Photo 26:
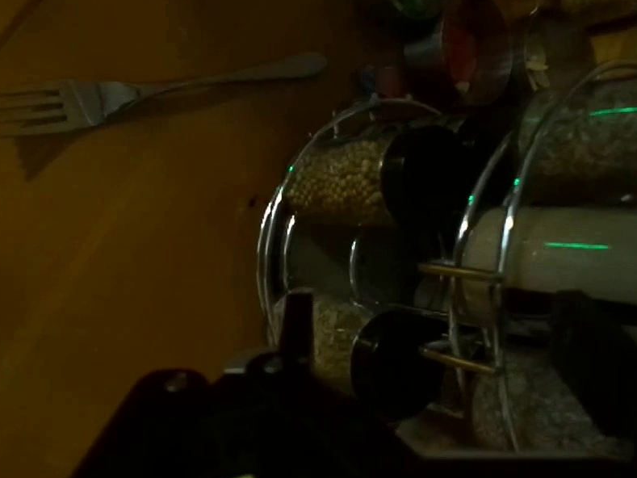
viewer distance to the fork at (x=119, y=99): 273 millimetres
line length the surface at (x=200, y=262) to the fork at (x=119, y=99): 88 millimetres
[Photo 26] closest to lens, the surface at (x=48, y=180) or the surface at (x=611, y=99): the surface at (x=611, y=99)
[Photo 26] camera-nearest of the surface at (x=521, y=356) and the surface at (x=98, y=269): the surface at (x=521, y=356)
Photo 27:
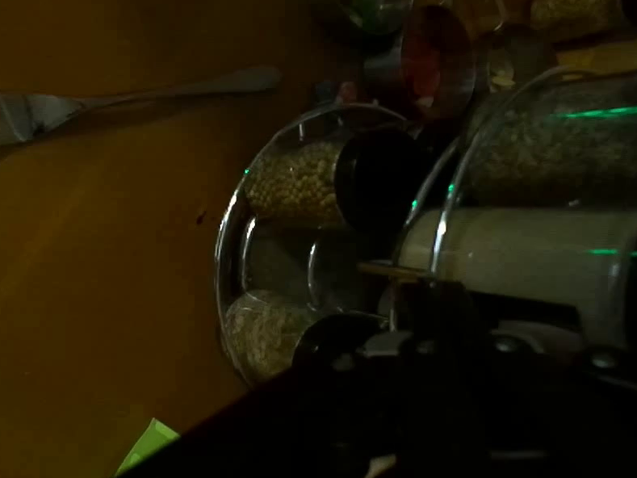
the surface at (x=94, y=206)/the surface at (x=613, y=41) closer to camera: the surface at (x=94, y=206)
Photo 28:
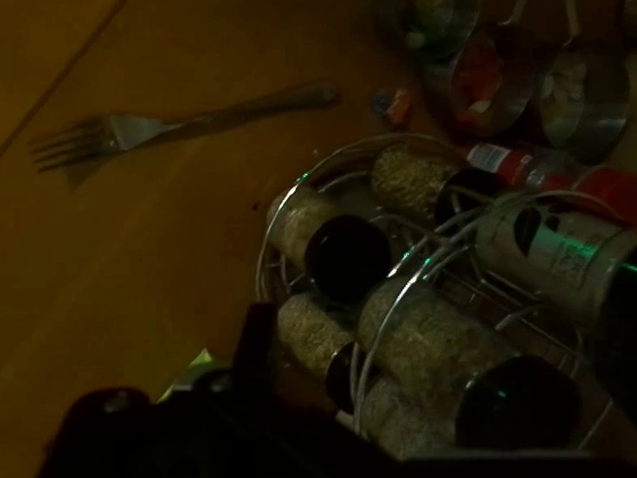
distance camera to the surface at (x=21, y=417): 371 millimetres
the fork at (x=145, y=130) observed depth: 337 millimetres
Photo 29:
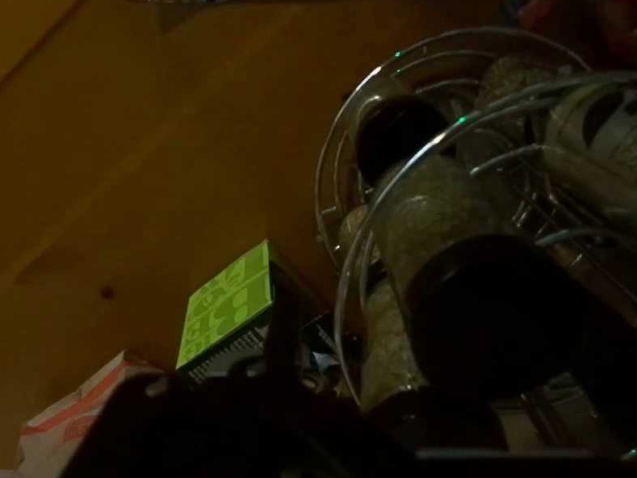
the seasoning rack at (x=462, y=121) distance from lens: 203 millimetres
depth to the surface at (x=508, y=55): 338 millimetres
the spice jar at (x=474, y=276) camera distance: 145 millimetres
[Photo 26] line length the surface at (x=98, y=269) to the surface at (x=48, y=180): 45 millimetres
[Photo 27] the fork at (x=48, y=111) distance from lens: 262 millimetres
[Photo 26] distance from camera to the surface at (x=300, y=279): 320 millimetres
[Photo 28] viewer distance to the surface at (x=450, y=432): 202 millimetres
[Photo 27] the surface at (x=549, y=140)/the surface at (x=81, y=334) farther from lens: the surface at (x=81, y=334)
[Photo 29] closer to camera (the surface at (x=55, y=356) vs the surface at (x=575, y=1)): the surface at (x=575, y=1)
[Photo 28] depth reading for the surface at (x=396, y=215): 369 millimetres
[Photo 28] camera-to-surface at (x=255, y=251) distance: 400 millimetres
